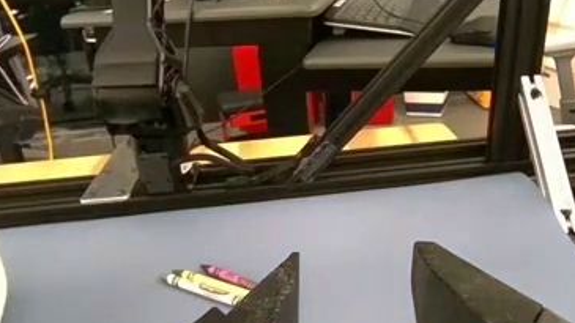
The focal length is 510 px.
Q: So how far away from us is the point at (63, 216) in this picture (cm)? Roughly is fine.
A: Roughly 53 centimeters from the viewpoint.
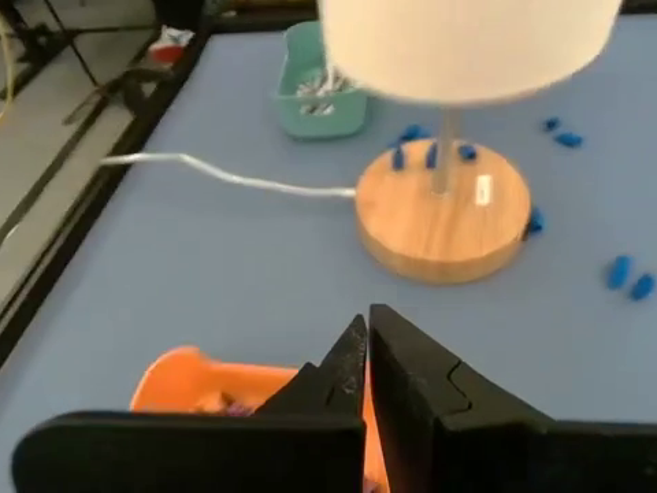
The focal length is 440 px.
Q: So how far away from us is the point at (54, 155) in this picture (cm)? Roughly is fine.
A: Roughly 196 centimeters from the viewpoint.
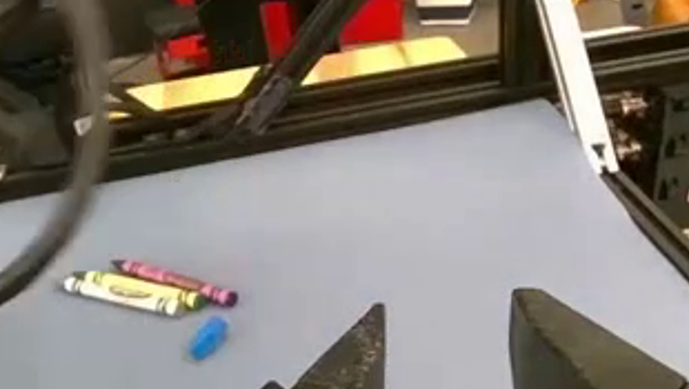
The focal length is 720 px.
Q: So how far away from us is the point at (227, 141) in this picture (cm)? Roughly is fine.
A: Roughly 53 centimeters from the viewpoint.
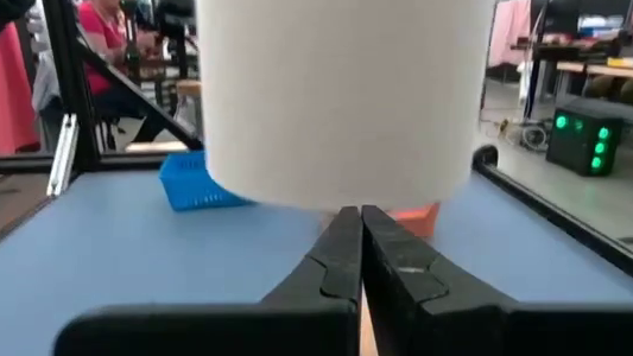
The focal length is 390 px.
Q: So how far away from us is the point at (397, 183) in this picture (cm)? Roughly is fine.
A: Roughly 17 centimeters from the viewpoint.
